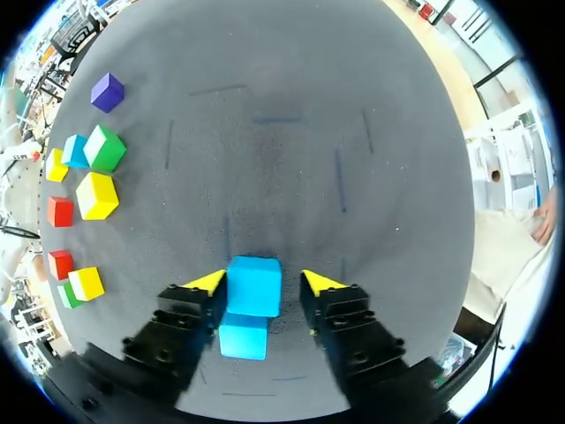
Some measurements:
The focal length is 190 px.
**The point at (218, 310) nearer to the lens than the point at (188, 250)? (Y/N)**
Y.

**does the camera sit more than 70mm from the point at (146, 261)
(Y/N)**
Y.

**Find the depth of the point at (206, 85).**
131mm.

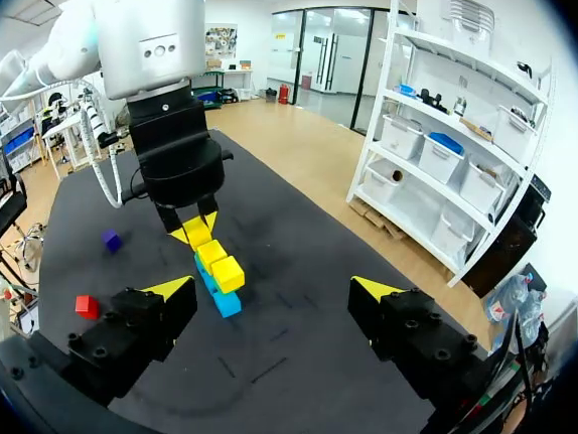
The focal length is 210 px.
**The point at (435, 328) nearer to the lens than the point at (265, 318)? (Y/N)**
Y.

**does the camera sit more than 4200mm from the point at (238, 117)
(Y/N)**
N.

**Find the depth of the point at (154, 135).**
136mm.

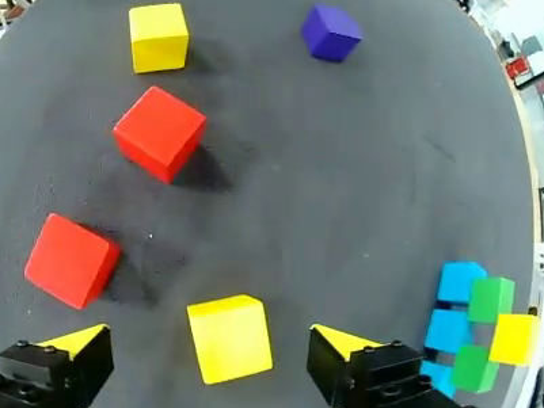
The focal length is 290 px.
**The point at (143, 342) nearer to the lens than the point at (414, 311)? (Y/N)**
Y.

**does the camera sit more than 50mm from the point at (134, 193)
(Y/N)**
Y.

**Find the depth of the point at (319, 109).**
178mm.

